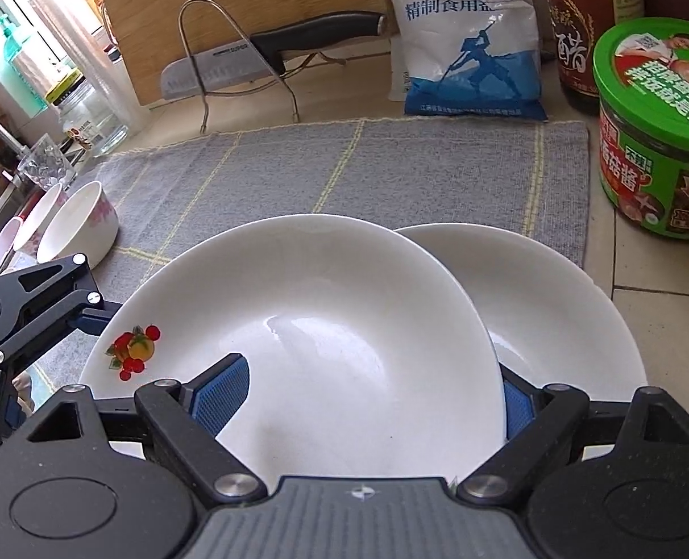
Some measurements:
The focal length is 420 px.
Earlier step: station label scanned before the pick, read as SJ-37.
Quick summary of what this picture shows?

A black gripper with blue pads is at a white plate with a fruit decal, with another white dish behind it and kitchen items around a cloth on a counter.

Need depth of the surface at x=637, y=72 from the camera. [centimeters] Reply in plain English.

The z-distance from the camera to the surface at x=637, y=72 is 14.6 cm.

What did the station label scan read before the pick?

The station label read SJ-37.

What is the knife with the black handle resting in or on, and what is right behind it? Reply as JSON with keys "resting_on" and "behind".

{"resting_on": "wire metal rack", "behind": "wooden board"}

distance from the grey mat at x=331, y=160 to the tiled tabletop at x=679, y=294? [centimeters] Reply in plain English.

The grey mat at x=331, y=160 and the tiled tabletop at x=679, y=294 are 26.0 cm apart.

